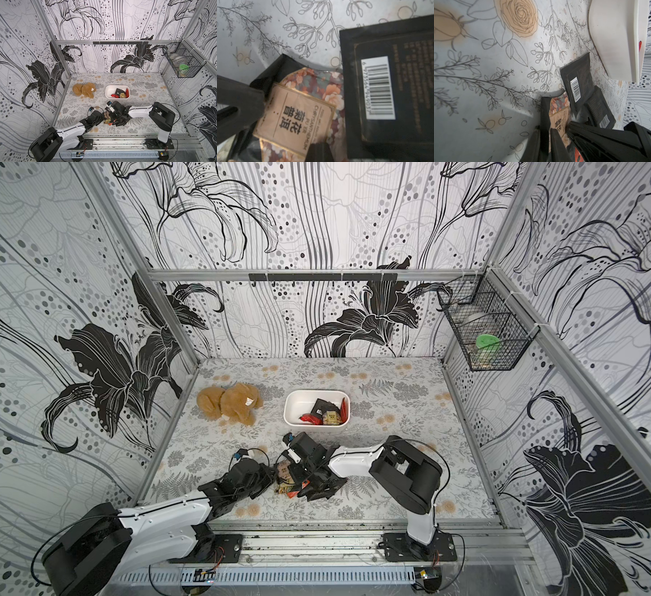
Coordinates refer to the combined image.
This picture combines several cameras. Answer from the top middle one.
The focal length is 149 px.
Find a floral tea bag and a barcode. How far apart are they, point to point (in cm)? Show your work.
Floral tea bag: at (303, 108), depth ≈ 10.2 cm
Barcode: at (378, 88), depth ≈ 9.3 cm
Difference across the image ≈ 5.0 cm
Depth difference = 10.2 − 9.3 = 0.9 cm
Distance = √(difference across the image² + depth difference²) = √(5.0² + 0.9²) = 5.1 cm
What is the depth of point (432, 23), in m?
0.089
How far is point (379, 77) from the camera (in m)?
0.094
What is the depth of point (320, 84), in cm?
10.3
